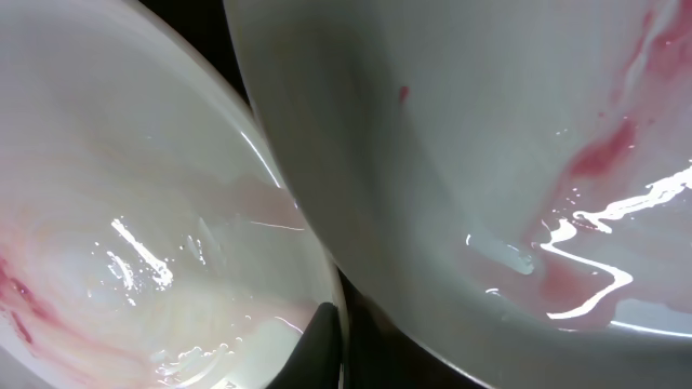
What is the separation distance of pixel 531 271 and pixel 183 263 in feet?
0.320

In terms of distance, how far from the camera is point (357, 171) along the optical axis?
87 mm

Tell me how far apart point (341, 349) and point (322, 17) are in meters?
0.076

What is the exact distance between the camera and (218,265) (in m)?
0.104

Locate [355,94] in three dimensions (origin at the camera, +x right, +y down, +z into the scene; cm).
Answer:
(0.3, -2.3, 8.0)

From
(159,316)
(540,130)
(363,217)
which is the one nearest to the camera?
(540,130)

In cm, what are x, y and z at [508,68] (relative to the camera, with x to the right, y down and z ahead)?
(3.1, -2.4, 6.6)

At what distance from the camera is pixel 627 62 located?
6.1cm

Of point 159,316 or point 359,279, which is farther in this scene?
point 159,316

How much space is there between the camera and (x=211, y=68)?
0.087m

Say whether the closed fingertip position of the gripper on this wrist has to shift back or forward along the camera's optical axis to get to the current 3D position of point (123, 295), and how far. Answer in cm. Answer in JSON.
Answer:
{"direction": "forward", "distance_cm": 2.3}

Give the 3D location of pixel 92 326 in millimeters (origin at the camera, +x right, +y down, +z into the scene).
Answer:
(-91, 48, 126)

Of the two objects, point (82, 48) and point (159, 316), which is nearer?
point (82, 48)

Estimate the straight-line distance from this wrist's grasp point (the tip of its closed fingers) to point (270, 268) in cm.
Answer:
2.5

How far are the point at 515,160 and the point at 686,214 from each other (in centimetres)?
3.4

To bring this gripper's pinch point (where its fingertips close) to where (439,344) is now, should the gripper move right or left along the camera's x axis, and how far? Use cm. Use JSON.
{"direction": "right", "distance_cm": 2.6}

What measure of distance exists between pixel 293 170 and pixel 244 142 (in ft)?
0.048

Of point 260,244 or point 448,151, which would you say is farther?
point 260,244

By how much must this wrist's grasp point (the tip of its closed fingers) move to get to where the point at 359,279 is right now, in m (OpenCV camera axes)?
(0.005, -0.011, 0.000)

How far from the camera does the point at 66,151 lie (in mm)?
104

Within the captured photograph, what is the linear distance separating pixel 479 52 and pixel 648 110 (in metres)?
0.032

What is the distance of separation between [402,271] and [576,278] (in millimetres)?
40

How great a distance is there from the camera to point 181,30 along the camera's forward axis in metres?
0.086

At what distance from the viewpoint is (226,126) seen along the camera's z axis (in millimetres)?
91

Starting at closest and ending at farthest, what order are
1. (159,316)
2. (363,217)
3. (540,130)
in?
(540,130)
(363,217)
(159,316)

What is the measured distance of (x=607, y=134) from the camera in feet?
0.219

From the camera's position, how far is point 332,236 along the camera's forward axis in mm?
94
